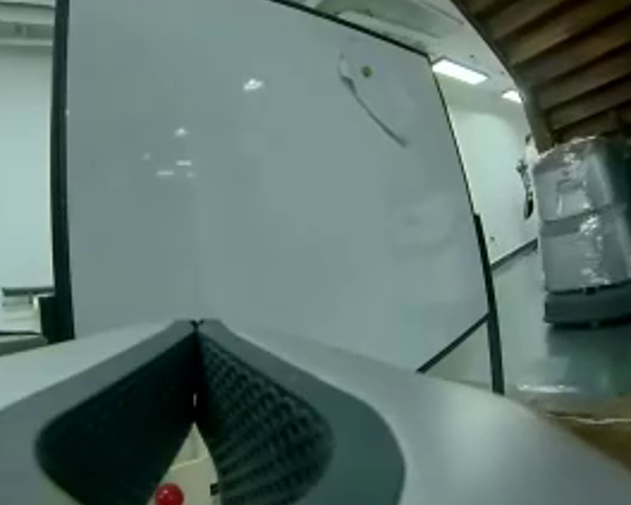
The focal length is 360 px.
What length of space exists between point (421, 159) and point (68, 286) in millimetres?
954

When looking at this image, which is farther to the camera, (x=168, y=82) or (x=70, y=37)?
(x=168, y=82)

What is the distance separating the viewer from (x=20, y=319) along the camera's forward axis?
1545mm

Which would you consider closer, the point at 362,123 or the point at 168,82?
the point at 168,82

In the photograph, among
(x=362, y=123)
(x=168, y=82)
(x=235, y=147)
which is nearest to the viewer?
(x=168, y=82)

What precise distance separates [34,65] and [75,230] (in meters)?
2.103

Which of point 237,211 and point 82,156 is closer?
point 82,156

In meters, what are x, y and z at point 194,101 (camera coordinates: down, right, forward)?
(-0.240, -0.188, 0.523)

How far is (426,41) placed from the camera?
9.827ft

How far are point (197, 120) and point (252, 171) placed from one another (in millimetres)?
128

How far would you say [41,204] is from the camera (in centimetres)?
161.7

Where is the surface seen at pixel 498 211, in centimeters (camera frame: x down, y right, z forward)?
(-36.2, 201.5, 404.4)

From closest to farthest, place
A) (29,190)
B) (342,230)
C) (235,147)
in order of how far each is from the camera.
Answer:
1. (235,147)
2. (342,230)
3. (29,190)

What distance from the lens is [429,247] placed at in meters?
1.000

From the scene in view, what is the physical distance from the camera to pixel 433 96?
120.6cm

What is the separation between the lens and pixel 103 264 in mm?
415

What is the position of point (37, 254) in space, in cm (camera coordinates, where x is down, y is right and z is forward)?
(9.8, -147.0, 160.4)

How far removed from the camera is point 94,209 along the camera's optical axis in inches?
16.04

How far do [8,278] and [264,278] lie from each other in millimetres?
1756

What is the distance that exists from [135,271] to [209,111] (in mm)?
288

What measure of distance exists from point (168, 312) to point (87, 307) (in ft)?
0.358

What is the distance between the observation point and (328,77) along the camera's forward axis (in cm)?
79.3

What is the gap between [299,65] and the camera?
28.60 inches
